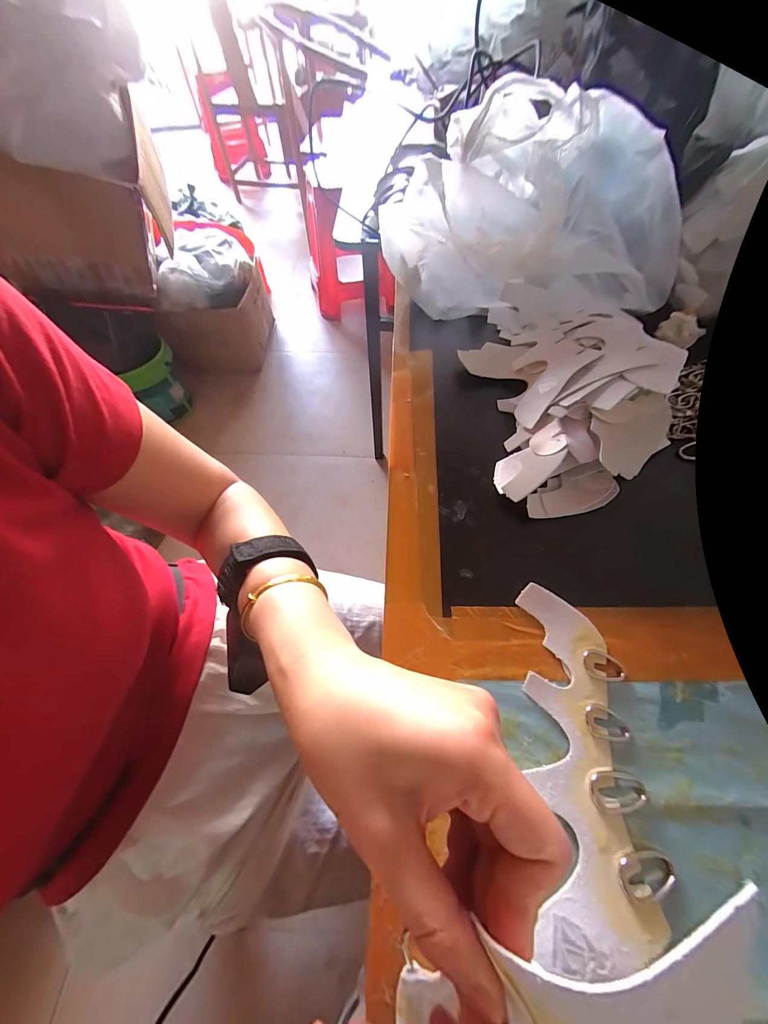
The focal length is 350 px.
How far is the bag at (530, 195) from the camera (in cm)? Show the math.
Edge pixels: (378, 210), (681, 210)
Physical span ~ 32.7 cm
Span in the image = 681 - 378 = 303 px
Depth = focal length * physical span / span in the image = 350 * 32.7 / 303 = 37.8 cm
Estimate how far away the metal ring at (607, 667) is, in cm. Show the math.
Edge pixels: (583, 653), (622, 681)
Physical span ~ 3.3 cm
Span in the image = sqrt((622 - 583)**2 + (681 - 653)**2) = 48 px
Depth = focal length * physical span / span in the image = 350 * 3.3 / 48 = 24.1 cm
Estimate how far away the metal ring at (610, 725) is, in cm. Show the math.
Edge pixels: (586, 706), (623, 742)
Physical span ~ 3.3 cm
Span in the image = sqrt((623 - 586)**2 + (742 - 706)**2) = 52 px
Depth = focal length * physical span / span in the image = 350 * 3.3 / 52 = 22.2 cm
